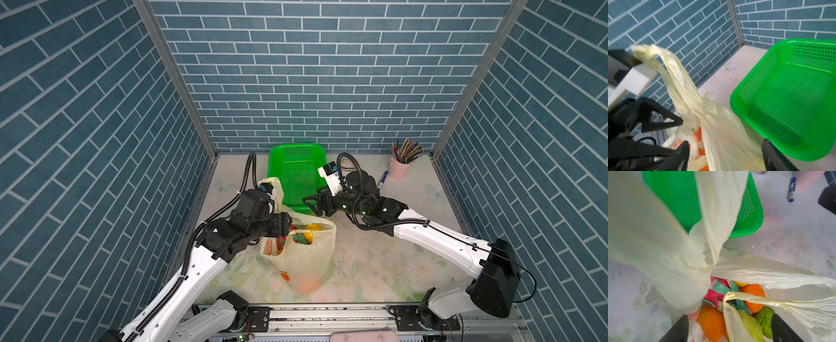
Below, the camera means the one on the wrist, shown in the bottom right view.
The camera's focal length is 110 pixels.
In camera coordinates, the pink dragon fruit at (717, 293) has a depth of 25 cm.
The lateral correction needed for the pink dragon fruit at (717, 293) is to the left.
